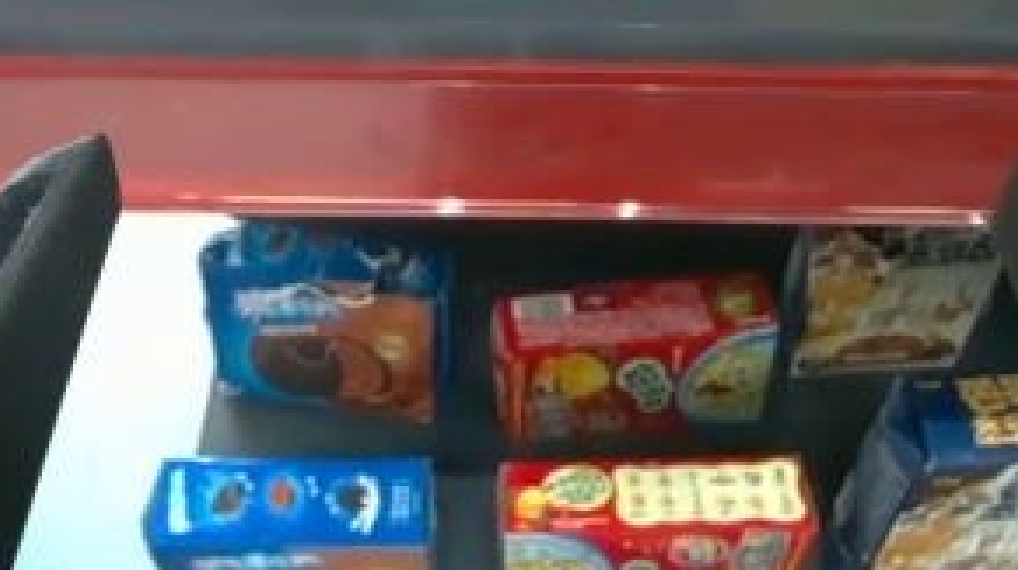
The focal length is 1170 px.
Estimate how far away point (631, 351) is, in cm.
60.4
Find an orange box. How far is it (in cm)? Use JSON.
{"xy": [631, 533], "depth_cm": 55.2}
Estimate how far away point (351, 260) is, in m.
0.61
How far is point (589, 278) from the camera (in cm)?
64.1
